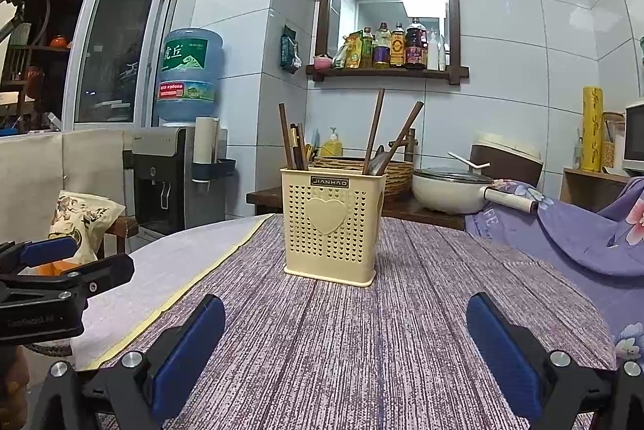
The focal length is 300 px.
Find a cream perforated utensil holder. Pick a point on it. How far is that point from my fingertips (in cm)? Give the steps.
Where the fingertips would meet: pixel (347, 290), depth ~ 12.9 cm
Cream perforated utensil holder: pixel (332, 211), depth ~ 40.4 cm
Forward = object depth - fingertip depth = 40.4 - 12.9 = 27.5 cm
Right of the fingertips ~ -1.7 cm
Down from the fingertips ~ -3.2 cm
Total distance = sqrt(forward**2 + right**2 + down**2) = sqrt(27.5**2 + (-1.7)**2 + (-3.2)**2) = 27.7 cm
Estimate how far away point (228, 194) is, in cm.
123.4
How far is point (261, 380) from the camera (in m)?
0.22
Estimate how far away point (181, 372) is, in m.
0.07
